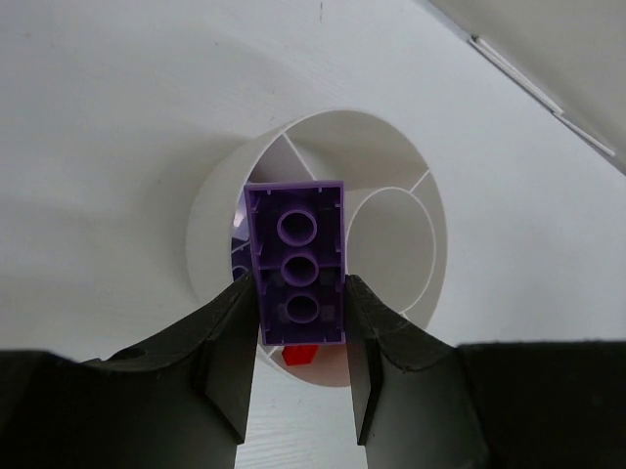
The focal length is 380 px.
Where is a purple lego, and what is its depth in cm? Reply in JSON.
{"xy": [294, 219], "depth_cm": 13.4}
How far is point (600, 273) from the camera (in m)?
0.626
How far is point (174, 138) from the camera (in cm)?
23.8
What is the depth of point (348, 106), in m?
0.318
